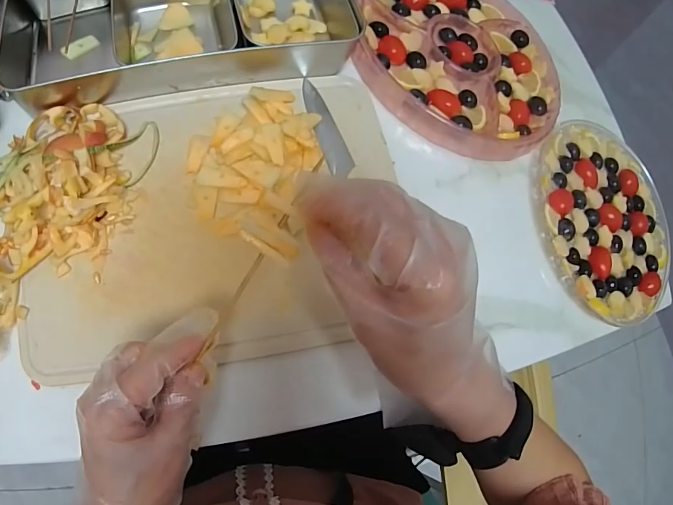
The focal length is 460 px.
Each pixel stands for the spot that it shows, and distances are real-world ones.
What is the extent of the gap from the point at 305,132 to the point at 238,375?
20.1cm

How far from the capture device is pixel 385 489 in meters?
0.414

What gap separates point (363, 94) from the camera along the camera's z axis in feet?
1.384

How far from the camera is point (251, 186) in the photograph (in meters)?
0.364

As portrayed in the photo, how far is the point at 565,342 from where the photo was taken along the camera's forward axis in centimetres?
41.2

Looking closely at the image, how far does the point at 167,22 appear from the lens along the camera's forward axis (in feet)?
1.309

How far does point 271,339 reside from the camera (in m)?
0.344

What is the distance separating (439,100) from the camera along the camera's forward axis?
0.435m

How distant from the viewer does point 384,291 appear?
0.755 feet

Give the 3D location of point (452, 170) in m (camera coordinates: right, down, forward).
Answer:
(0.114, -0.078, 0.431)

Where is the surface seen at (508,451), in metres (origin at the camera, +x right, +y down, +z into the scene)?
(0.123, 0.129, 0.276)

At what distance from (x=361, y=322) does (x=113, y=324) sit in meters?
0.202

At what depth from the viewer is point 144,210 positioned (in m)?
0.347

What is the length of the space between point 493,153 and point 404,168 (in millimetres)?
99

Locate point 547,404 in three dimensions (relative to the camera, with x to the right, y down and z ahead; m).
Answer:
(0.383, 0.252, 0.714)
